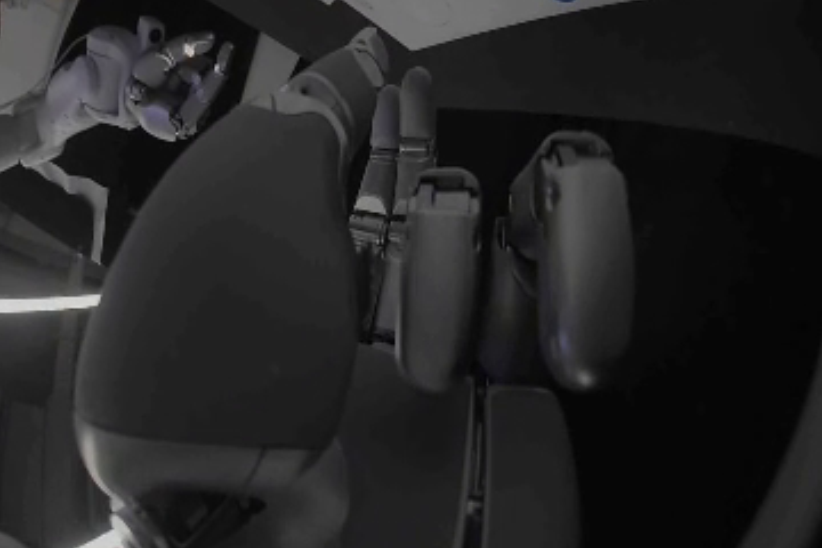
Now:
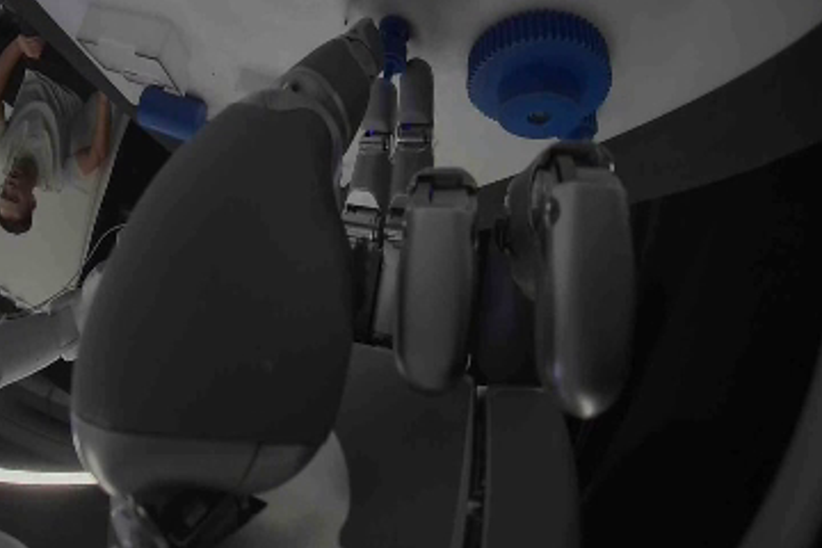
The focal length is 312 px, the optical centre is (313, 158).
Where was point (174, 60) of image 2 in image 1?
out of view
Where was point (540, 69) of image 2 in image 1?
out of view
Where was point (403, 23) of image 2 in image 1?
out of view
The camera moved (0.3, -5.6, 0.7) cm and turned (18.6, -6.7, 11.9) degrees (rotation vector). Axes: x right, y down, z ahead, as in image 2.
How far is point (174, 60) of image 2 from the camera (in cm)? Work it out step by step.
In image 1: out of view, so can't triangulate
Estimated depth ≈ 17.7 cm
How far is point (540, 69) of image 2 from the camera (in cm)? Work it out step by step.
In image 1: out of view, so can't triangulate
Estimated depth ≈ 9.4 cm
